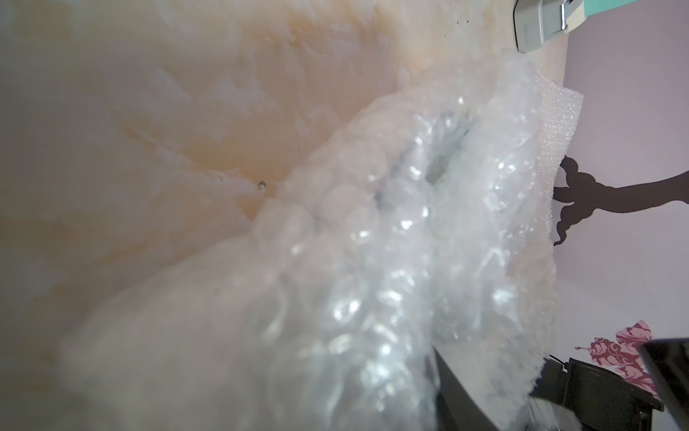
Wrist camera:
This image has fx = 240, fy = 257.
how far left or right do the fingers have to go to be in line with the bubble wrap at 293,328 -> left by 0.5 in
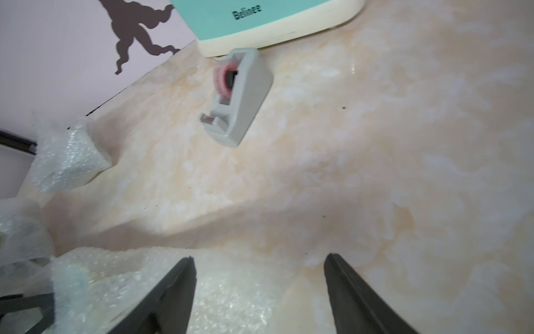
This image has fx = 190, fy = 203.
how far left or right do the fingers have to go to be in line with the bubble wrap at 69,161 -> left by 13.1 in
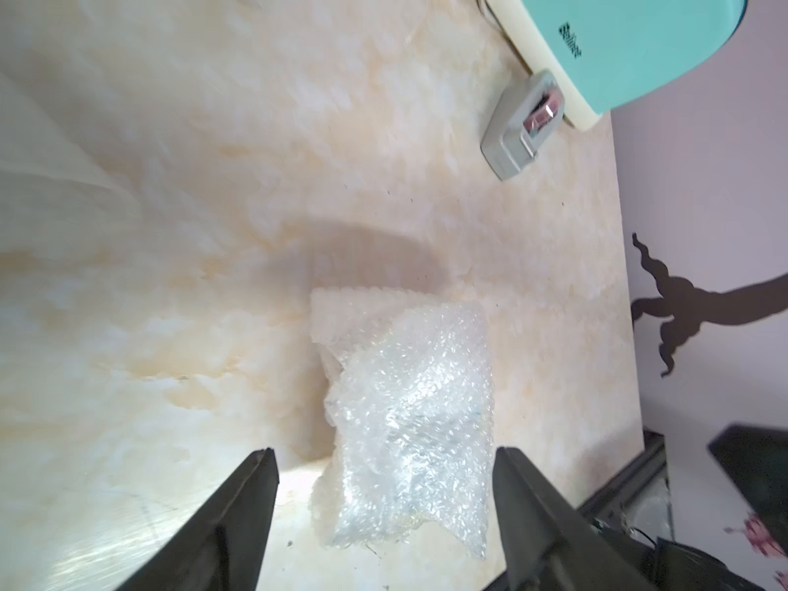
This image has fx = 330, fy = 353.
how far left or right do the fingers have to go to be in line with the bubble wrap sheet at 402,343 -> right by 0.5 in
